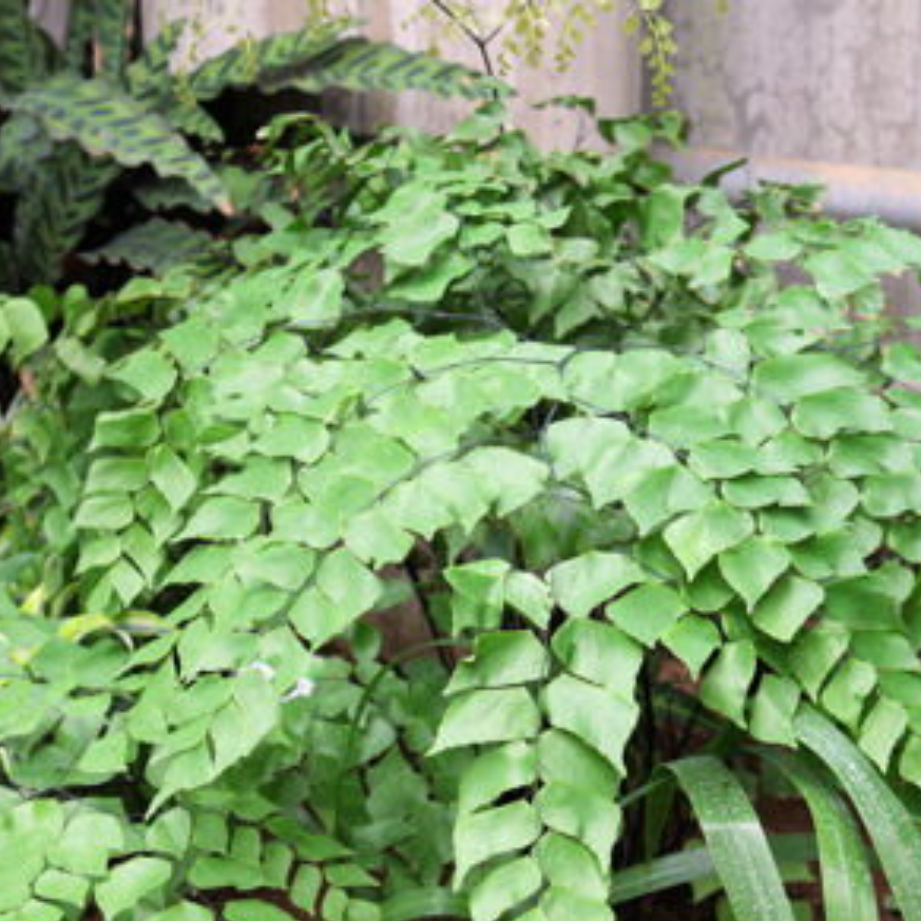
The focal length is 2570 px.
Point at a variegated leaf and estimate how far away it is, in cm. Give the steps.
Position in the image: (381, 74)
Endpoints: (264, 74), (504, 87)
Size in the image = sqrt((504 - 264)**2 + (87 - 74)**2) = 240 px
True size ~ 23.1 cm
Distance from the camera = focal length * true size / size in the image = 2570 * 23.1 / 240 = 247.4 cm
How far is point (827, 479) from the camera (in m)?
1.459
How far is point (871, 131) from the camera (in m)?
2.335
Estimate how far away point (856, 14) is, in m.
2.330
